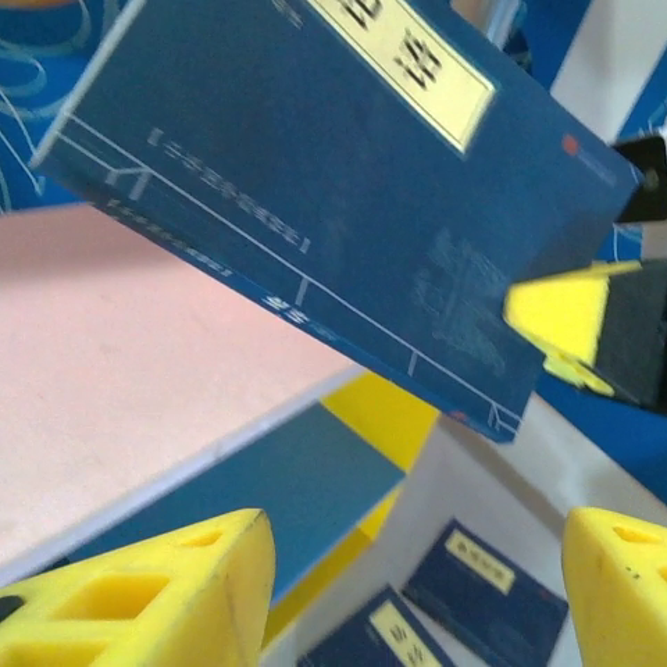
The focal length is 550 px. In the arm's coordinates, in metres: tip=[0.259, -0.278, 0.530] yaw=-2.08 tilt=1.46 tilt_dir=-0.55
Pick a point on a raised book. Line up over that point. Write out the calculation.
Raised book: pixel (325, 193)
Where the gripper would land: below the picture
Error right in the picture ≈ -0.035 m
Error up in the picture ≈ 0.097 m
Picture right, in the arm's axes = (cos(yaw), sin(yaw)) = (cos(-2.08), sin(-2.08)) = (-0.487, -0.873)
Picture up, in the arm's axes = (-sin(yaw), cos(yaw)) = (0.873, -0.487)
Move = error right × picture right + error up × picture up = -0.035 × (-0.487, -0.873) + 0.097 × (0.873, -0.487) = (0.102, -0.017) m
Target = tip + move = (0.259, -0.278) + (0.102, -0.017) = (0.361, -0.295) m
Distance to move = √(0.102² + (-0.017)²) = 0.103 m
Already lined up (within 0.02 m)? 0.103 ≥ 0.02, so no
